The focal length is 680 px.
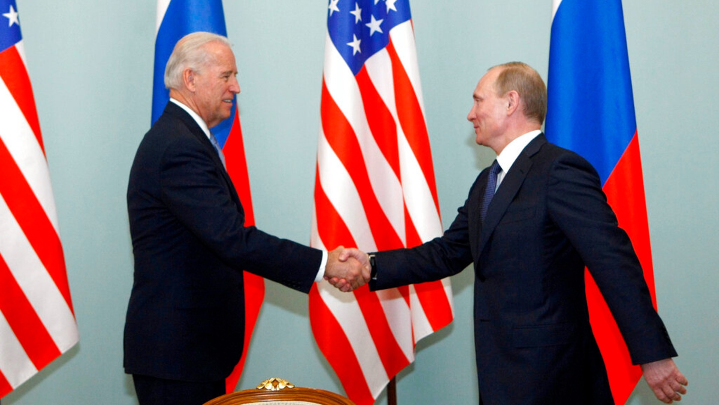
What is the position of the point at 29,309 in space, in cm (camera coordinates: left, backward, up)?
(136, -279, -44)

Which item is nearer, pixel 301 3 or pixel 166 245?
pixel 166 245

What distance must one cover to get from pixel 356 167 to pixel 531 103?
96 centimetres

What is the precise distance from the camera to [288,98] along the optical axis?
3.61m

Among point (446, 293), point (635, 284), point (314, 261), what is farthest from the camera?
point (446, 293)

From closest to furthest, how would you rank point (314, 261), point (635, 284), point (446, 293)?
1. point (635, 284)
2. point (314, 261)
3. point (446, 293)

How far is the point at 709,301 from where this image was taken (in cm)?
313

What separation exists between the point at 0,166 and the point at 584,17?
8.05 ft

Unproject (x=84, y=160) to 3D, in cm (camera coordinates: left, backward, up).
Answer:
(137, -337, 21)

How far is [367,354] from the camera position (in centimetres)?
306

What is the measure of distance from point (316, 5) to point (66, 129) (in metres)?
1.42

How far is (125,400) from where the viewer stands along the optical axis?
11.4 feet

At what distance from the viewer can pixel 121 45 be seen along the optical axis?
3.40 meters

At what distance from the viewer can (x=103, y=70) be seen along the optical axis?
338 cm

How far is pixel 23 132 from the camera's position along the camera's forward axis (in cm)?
280

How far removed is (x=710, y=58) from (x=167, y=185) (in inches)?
97.2

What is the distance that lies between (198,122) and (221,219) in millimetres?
392

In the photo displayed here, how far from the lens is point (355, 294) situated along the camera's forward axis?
303 centimetres

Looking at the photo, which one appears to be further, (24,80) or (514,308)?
(24,80)

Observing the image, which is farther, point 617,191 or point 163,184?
point 617,191

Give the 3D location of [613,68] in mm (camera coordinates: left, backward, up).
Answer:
(-1016, -2695, 534)

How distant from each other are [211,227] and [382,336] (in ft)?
3.79

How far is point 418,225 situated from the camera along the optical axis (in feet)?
10.0
